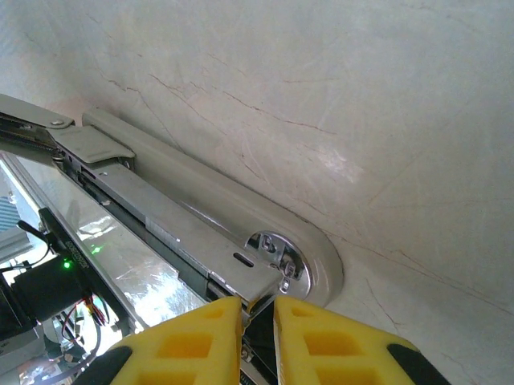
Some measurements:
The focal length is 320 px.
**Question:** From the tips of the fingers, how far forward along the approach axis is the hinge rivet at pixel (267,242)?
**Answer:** 2.0 centimeters

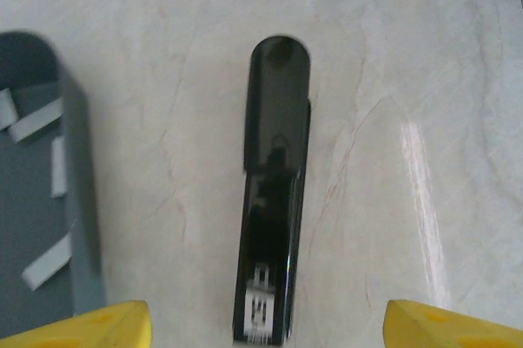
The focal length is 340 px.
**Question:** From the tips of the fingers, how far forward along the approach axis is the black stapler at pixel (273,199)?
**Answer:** 7.9 centimeters

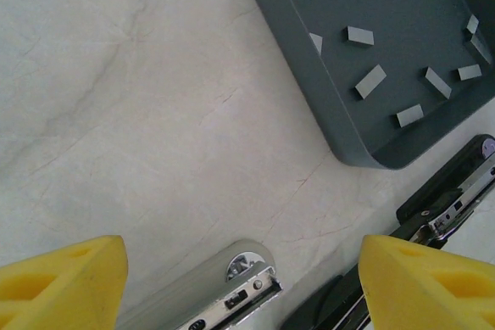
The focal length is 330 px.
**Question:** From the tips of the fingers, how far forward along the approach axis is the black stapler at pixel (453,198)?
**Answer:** 13.8 centimeters

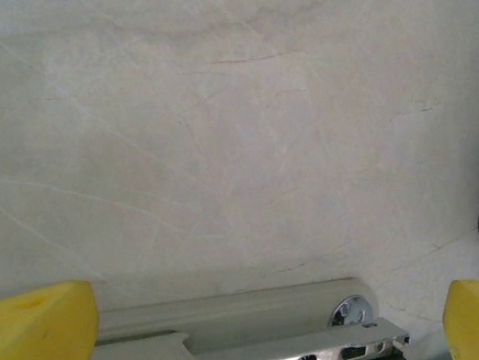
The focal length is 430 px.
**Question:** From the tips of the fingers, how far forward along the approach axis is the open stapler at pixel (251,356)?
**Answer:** 3.4 centimeters

